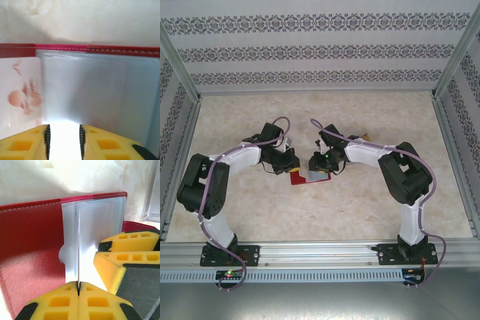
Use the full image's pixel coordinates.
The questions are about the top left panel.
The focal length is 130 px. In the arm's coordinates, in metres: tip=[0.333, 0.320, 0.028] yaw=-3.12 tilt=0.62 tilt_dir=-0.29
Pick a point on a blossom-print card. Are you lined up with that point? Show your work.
Blossom-print card: at (1, 90)
Spot straight below the gripper: (72, 123)
Gap right in the picture ≈ -0.040 m
Gap up in the picture ≈ 0.029 m
Picture right, in the arm's axes = (cos(yaw), sin(yaw)) = (cos(-3.12), sin(-3.12)) = (-1.000, -0.022)
Picture up, in the arm's axes = (-sin(yaw), cos(yaw)) = (0.022, -1.000)
Move = gap right × picture right + gap up × picture up = -0.040 × (-1.000, -0.022) + 0.029 × (0.022, -1.000) = (0.041, -0.028) m
Target = tip + move = (0.333, 0.320) + (0.041, -0.028) = (0.374, 0.292) m
Length of the move = √(0.041² + (-0.028)²) = 0.050 m
Lined up (within 0.02 m)? 0.050 ≥ 0.02, so no
